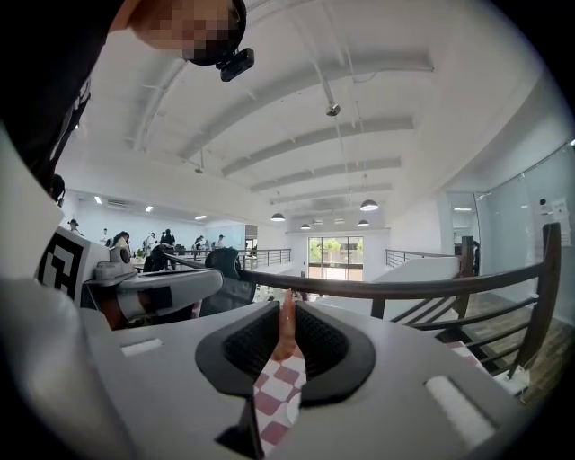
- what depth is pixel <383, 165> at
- About 317 cm
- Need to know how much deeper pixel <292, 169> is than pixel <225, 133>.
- About 165 cm
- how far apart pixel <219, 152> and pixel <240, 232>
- About 337 cm
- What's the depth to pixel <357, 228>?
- About 574 cm
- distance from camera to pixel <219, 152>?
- About 303 cm
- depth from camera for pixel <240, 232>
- About 567 cm
